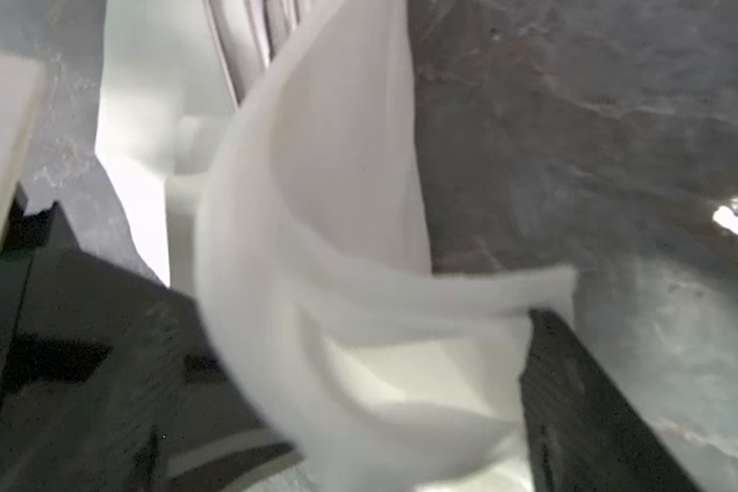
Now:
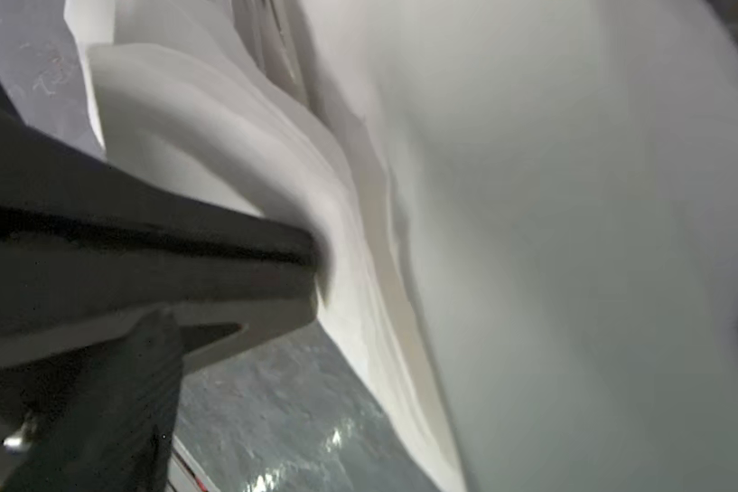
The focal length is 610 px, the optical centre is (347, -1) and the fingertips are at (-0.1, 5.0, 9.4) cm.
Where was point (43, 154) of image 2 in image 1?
[131, 292]
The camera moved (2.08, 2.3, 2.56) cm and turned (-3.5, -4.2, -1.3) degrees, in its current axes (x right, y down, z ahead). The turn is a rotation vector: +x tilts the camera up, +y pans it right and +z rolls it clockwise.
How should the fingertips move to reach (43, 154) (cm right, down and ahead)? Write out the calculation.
Match in image 1: (131, 292)
Lens distortion: small
Corrected for the turn = (131, 292) rotated by (3.5, 4.2, 1.3) degrees = (179, 237)
Disparity in x = 179 - 43 = 136 px
Pixels from centre = 179 - 347 = -168 px
Depth = (focal length * move right - pixels from centre * move ahead) / disparity = (610 * 2.08 - (-168) * 2.56) / 136 = (1268.8 - (-430.08)) / 136 = 1698.88 / 136 = 12.5 cm
Right of the camera: about -6.3 cm
Down from the camera: about 3.0 cm
From the fingertips = (right, down, depth) - fingertips = (-6.3, 3.0, 12.5) - (-0.1, 5.0, 9.4) = (-6.2, -2.0, 3.1) cm
Between the fingers? no
